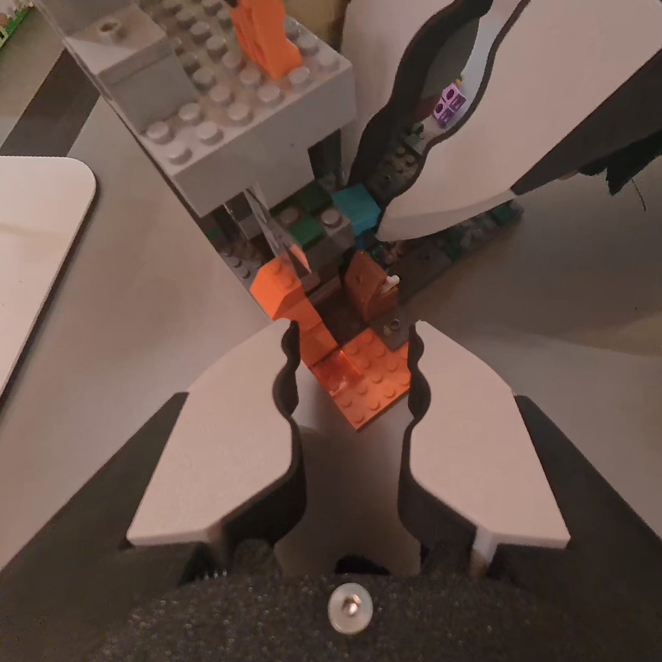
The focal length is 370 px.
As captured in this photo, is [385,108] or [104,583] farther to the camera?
[385,108]

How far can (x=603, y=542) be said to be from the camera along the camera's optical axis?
5.6cm

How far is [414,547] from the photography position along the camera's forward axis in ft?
0.421

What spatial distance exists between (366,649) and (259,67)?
0.370 feet

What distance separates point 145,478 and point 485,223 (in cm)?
17.0

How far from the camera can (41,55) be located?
0.953ft

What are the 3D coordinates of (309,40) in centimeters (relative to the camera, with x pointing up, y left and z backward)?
(6.7, 0.5, -9.2)

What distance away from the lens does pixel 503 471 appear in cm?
6.9

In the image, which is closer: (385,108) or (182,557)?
(182,557)

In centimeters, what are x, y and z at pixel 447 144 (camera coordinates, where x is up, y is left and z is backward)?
(5.1, -3.3, -10.5)

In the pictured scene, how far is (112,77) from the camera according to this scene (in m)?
0.081

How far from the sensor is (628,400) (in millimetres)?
137

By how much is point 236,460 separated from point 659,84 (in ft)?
0.371

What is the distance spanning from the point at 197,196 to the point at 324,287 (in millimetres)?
66

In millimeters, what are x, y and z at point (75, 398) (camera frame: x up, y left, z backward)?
(-32, 113, -174)

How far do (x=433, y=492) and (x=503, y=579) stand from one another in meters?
0.017

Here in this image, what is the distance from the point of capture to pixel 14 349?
18.4cm

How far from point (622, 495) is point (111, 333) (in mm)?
226

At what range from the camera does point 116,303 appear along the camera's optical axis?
192 millimetres

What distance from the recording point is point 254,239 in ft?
0.495
